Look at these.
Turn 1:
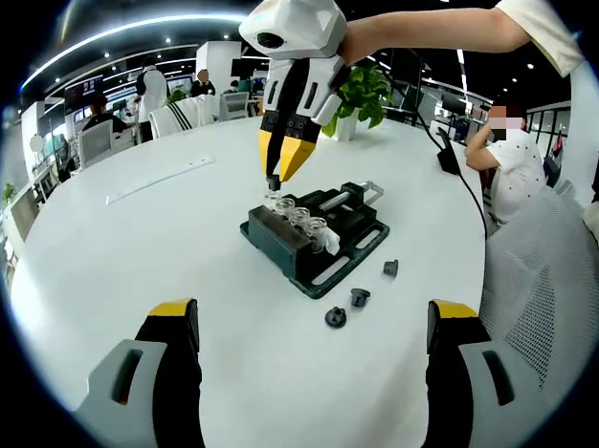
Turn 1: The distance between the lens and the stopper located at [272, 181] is 0.202 m.
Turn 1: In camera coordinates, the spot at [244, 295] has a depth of 0.179 m.
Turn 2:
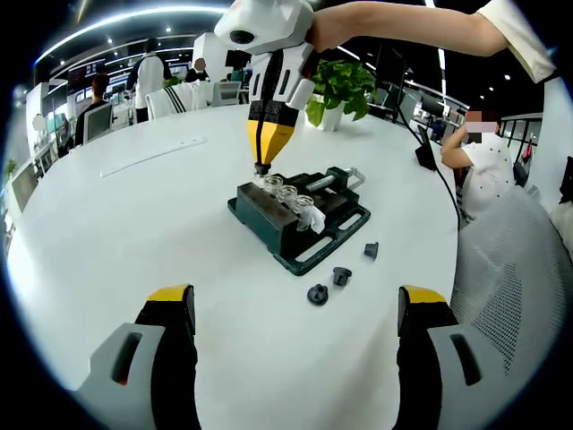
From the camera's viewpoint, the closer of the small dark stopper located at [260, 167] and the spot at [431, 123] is the small dark stopper located at [260, 167].
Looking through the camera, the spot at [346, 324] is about 0.134 m away.
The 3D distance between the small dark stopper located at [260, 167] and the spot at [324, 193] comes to 0.094 m.
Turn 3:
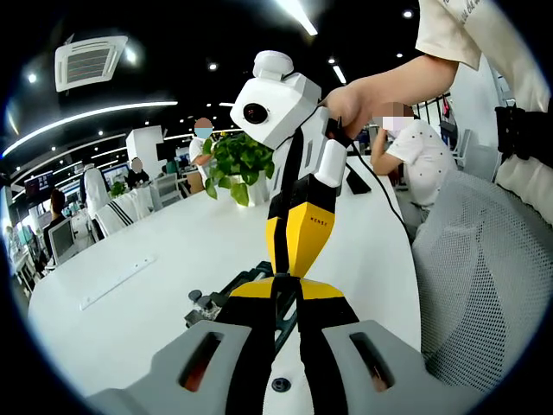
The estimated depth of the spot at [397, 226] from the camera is 0.365 m.
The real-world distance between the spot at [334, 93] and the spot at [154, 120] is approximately 6.310 m.
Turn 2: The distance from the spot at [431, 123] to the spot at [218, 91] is 5.330 m.
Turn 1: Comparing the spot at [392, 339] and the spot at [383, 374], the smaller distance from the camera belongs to the spot at [383, 374].
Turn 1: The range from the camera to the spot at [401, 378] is 0.111 m.
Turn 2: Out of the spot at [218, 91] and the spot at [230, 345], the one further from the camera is the spot at [218, 91].
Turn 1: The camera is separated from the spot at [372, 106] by 0.556 m.
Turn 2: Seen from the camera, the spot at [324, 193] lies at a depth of 0.247 m.
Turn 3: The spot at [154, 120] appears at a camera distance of 4.302 m.
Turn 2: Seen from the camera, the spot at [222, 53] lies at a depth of 3.315 m.
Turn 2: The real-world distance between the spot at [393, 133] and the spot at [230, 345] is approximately 1.250 m.
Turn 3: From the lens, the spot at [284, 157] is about 0.173 m away.
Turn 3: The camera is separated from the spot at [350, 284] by 0.246 m.
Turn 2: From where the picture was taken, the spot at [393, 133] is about 1.001 m away.
